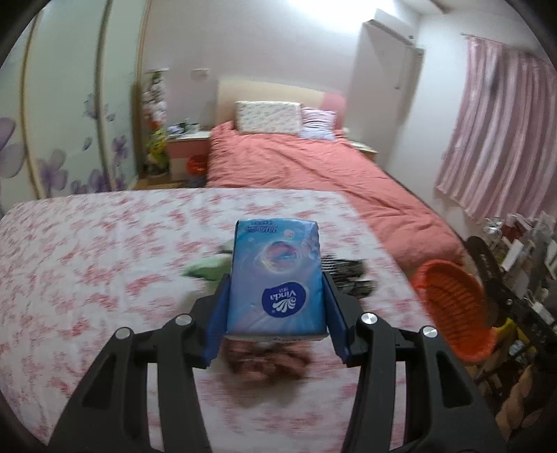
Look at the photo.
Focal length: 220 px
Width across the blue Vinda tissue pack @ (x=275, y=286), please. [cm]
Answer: 5
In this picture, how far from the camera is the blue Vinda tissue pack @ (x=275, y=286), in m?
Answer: 0.11
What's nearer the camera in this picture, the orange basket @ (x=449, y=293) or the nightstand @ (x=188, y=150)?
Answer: orange basket
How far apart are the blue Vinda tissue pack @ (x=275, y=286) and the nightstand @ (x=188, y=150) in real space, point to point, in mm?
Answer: 2106
